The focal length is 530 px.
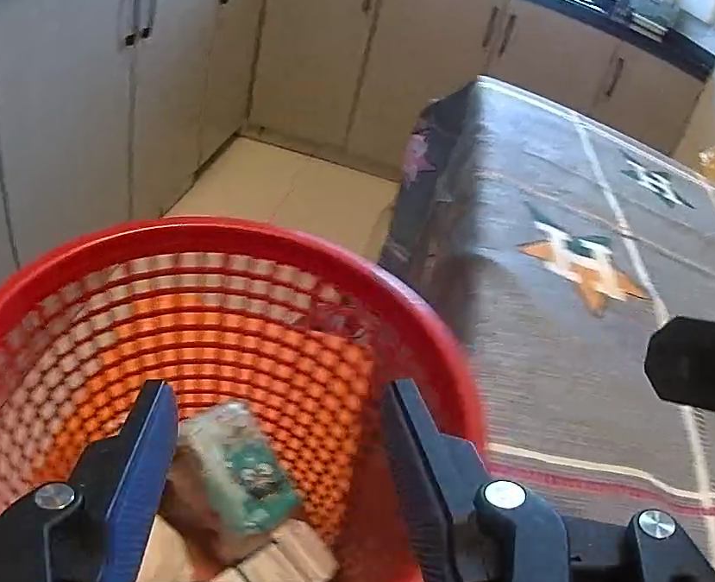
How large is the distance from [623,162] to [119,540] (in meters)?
0.586

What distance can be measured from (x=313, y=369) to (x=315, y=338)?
0.057ft

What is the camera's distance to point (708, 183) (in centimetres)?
59.3

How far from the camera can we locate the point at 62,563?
2.36 inches

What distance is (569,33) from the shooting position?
1365 mm

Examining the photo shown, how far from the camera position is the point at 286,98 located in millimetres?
1679

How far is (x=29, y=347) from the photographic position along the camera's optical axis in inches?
7.88

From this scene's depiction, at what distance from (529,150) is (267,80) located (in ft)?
4.608

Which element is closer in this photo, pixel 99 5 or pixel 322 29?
pixel 99 5

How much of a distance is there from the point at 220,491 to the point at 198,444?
2.9 centimetres

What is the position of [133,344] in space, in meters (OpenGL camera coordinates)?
(-0.117, -0.030, -0.260)

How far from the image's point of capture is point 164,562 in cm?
24.1

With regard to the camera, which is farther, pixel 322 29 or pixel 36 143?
pixel 322 29

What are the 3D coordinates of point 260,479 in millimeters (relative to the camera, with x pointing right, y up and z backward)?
(-51, -105, -276)

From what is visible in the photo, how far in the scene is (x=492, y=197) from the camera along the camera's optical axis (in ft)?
1.169

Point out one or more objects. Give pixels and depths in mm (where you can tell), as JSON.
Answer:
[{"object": "red mesh basket", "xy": [41, 319]}, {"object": "green packet", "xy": [248, 466], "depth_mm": 277}]

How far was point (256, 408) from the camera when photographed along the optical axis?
29.5 cm

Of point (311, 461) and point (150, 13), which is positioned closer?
point (311, 461)
